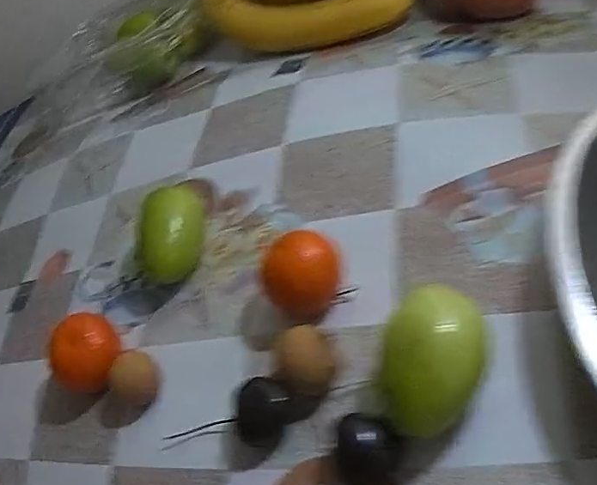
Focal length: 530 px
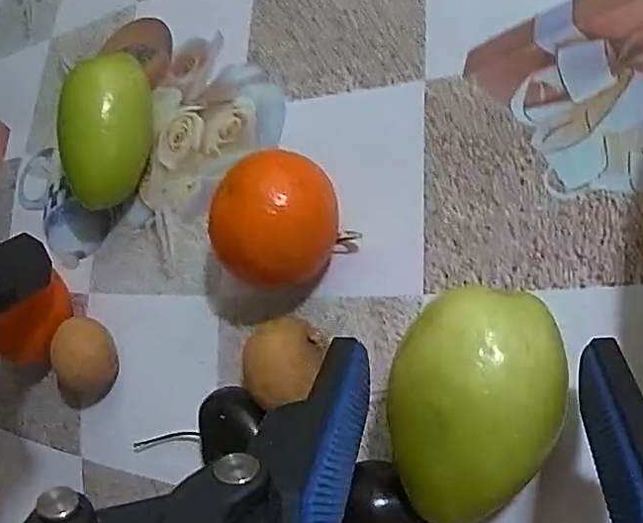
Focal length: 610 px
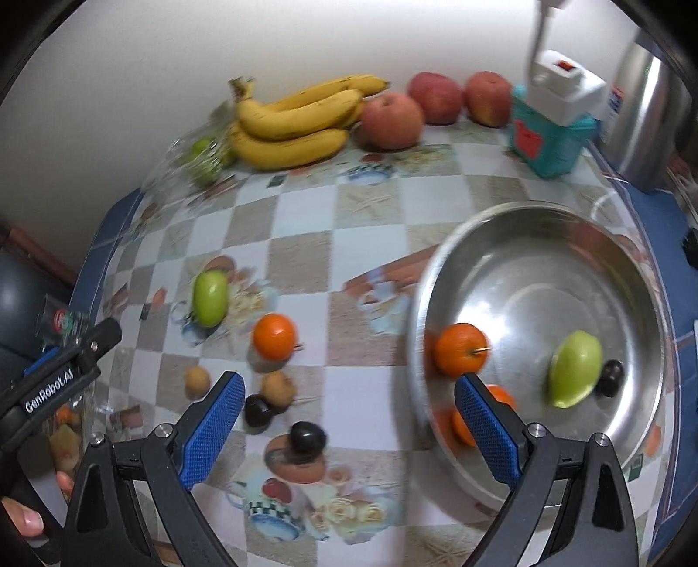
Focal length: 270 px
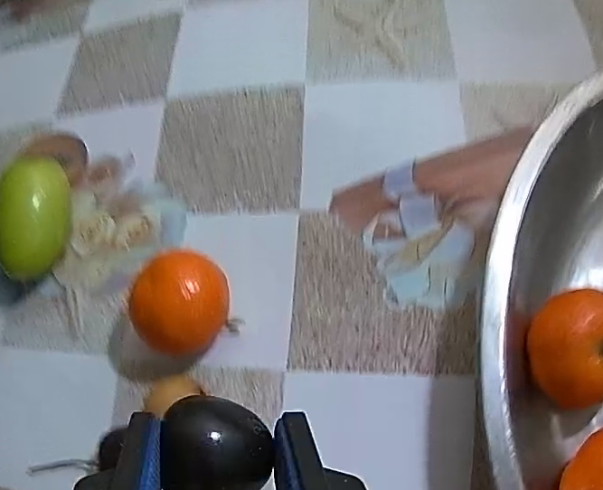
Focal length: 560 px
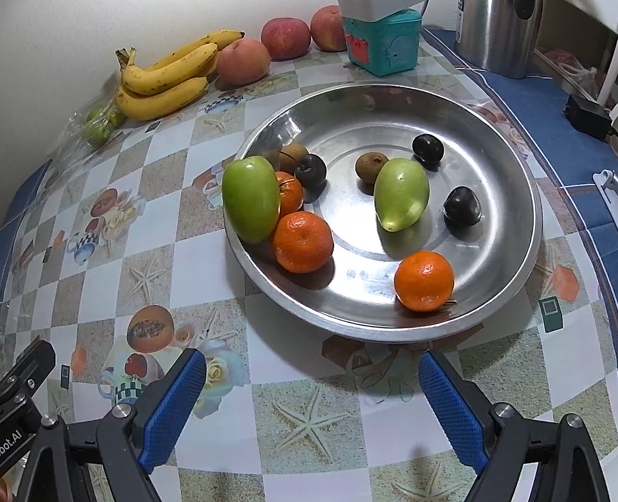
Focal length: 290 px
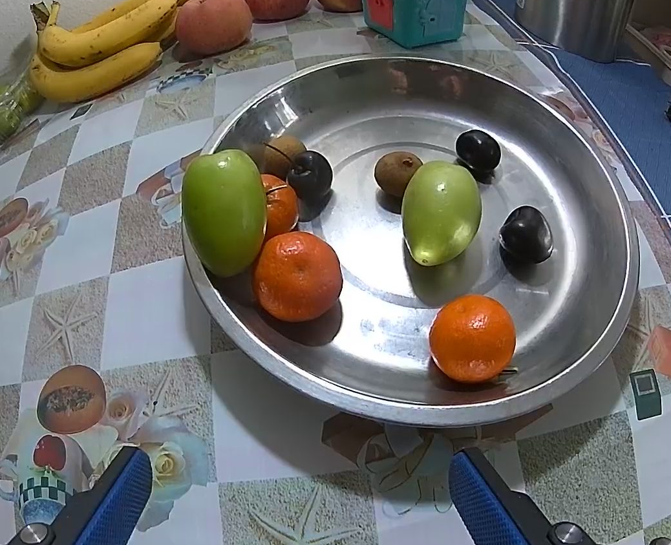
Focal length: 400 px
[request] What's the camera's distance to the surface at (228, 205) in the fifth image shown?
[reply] around 16.7 cm
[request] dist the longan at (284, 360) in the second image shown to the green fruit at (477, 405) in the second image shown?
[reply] around 5.3 cm
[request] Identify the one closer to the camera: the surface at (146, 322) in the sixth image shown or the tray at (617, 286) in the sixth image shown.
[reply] the tray at (617, 286) in the sixth image shown
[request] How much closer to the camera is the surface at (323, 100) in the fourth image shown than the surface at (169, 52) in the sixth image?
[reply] 12.3 cm
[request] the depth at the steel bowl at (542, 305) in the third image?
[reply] around 17.3 cm
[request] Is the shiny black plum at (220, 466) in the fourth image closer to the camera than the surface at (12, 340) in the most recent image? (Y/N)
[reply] Y
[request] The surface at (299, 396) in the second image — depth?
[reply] around 14.9 cm
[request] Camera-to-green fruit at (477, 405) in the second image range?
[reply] around 11.3 cm
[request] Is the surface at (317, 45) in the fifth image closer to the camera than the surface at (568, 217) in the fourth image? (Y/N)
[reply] N
